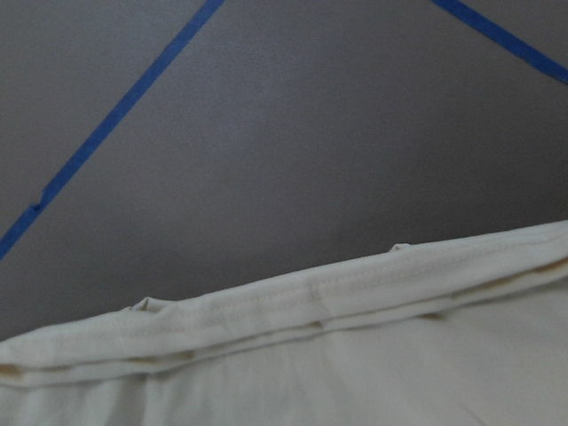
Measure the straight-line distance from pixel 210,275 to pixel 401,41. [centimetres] 18 cm
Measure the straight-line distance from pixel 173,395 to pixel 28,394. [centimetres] 9 cm
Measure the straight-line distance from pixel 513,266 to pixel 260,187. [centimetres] 15 cm
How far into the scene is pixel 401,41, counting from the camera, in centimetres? 25 cm
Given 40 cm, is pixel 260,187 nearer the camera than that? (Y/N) Y
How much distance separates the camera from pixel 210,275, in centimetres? 25 cm
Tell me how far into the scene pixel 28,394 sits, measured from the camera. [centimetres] 25 cm
